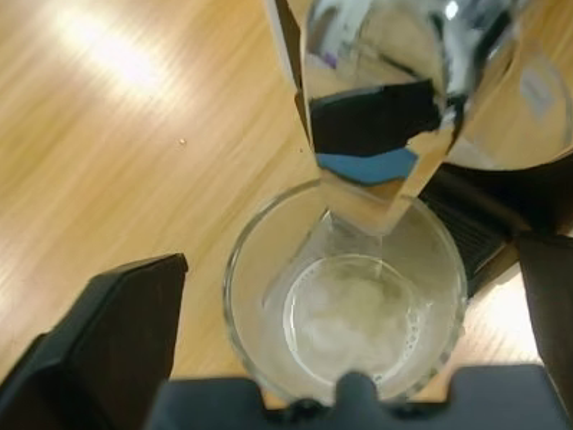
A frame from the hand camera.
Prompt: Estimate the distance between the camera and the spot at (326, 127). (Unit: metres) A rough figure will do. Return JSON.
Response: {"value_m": 0.08}

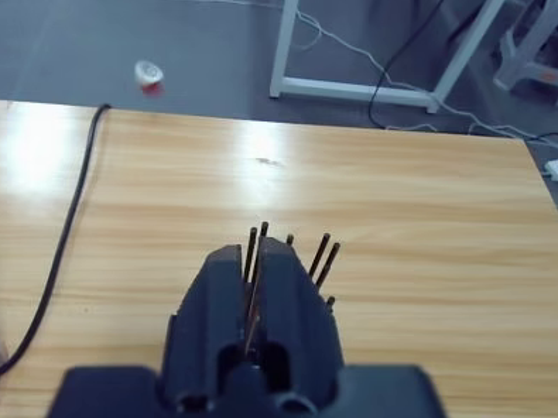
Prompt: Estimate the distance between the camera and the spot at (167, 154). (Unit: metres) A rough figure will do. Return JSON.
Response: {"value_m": 0.53}

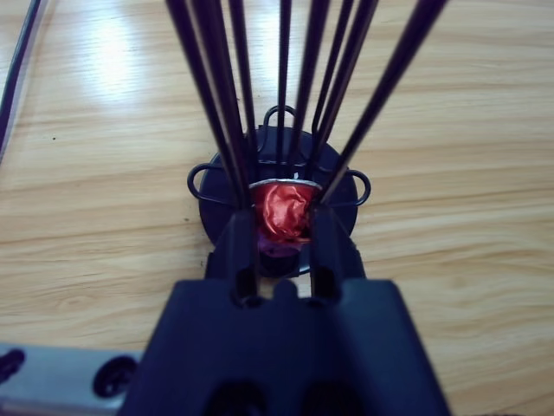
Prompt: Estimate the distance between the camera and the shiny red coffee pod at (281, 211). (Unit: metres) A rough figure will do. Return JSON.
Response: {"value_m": 0.12}

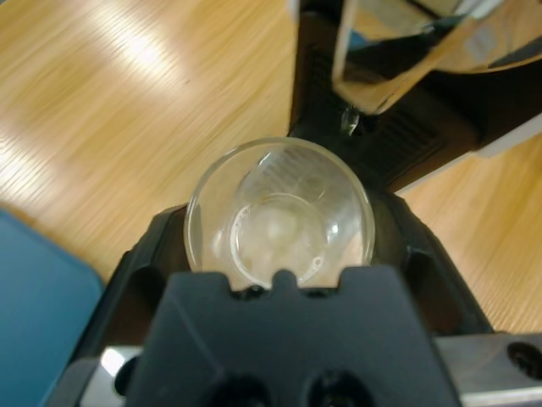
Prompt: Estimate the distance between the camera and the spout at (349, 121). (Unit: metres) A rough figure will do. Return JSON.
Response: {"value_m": 0.13}

